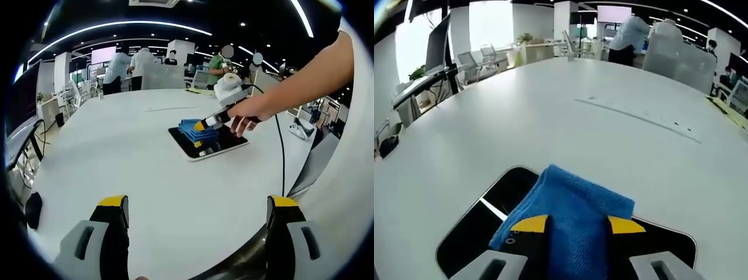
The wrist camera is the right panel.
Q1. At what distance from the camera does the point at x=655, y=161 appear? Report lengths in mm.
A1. Somewhere near 184 millimeters.

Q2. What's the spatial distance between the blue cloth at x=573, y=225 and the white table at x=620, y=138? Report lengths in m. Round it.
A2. Just about 0.16 meters.

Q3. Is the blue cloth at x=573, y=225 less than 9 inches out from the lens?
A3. Yes

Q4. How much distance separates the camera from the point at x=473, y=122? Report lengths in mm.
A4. About 285 millimeters.

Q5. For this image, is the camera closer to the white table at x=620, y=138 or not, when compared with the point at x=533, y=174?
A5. No

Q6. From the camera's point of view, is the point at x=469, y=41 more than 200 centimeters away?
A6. Yes

